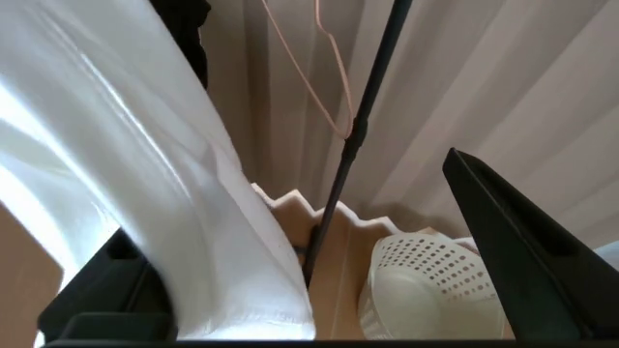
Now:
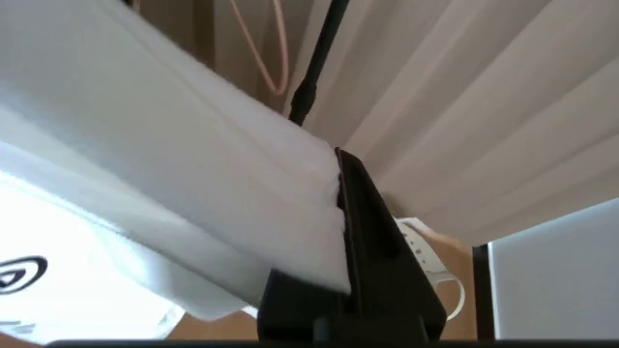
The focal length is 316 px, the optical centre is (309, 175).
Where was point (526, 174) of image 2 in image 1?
[592, 186]
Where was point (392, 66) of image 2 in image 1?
[434, 92]
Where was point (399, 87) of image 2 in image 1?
[444, 111]
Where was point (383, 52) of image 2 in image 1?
[425, 81]
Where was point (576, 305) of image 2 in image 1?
out of view
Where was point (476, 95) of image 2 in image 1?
[524, 111]
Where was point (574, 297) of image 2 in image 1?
out of view
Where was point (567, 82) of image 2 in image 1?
out of view
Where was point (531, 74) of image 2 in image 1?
[582, 86]
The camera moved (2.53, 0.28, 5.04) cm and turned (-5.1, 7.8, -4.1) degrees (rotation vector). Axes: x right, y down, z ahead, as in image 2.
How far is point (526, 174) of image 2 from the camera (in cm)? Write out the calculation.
In image 1: (592, 186)
Lens distortion: small
Without the rotation = (592, 186) rotated by (5.1, -7.8, 4.1) degrees = (522, 175)
Disparity in x = 522 − 526 = -4 px, too small to triangulate
Depth ≈ 91.9 cm
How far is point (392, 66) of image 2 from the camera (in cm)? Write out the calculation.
In image 1: (434, 92)
Lens distortion: small
Without the rotation = (434, 92) rotated by (5.1, -7.8, 4.1) degrees = (395, 73)
Disparity in y = 73 − 66 = 7 px, too small to triangulate
Depth ≈ 75.0 cm
